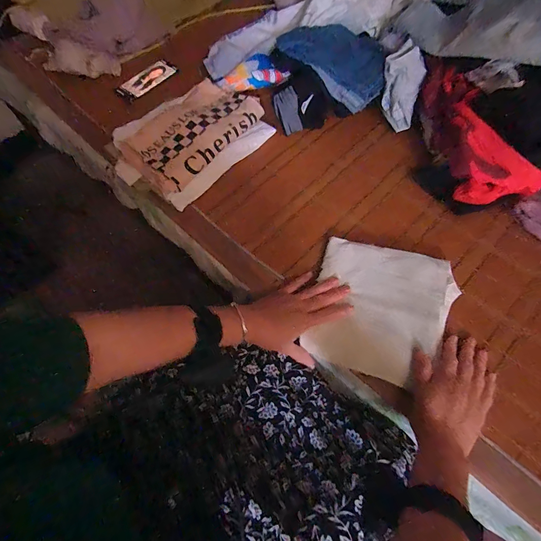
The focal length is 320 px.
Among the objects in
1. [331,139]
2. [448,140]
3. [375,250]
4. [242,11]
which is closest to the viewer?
[375,250]

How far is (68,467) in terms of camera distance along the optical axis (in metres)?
0.388

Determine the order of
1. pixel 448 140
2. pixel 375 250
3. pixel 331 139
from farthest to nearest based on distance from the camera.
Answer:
pixel 331 139
pixel 448 140
pixel 375 250

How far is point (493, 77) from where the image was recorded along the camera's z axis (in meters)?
0.565

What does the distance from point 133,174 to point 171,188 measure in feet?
0.326

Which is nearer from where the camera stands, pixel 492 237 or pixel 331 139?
pixel 492 237

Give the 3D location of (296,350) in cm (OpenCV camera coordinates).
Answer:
(4.0, 12.5, 49.7)

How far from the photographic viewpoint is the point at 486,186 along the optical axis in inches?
21.95

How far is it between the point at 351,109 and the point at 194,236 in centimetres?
43.4

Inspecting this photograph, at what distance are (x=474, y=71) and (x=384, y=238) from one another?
342 millimetres

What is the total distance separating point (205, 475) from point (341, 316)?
0.941ft

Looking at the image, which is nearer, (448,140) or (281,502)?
(281,502)

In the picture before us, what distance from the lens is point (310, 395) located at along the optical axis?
0.481 metres

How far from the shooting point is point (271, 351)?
494mm

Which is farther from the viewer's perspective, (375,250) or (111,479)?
(375,250)

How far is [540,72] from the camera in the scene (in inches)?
20.60

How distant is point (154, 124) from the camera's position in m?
0.652

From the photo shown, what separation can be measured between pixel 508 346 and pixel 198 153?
0.624 m

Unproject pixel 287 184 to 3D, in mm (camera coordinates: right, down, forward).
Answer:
(35, -175, 654)

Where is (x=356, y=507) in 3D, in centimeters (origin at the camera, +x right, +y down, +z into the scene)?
(10.2, 28.4, 38.4)

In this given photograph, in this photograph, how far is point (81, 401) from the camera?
41.2 cm

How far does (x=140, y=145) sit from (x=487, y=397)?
2.346 ft

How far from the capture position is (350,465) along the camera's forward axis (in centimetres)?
41.9
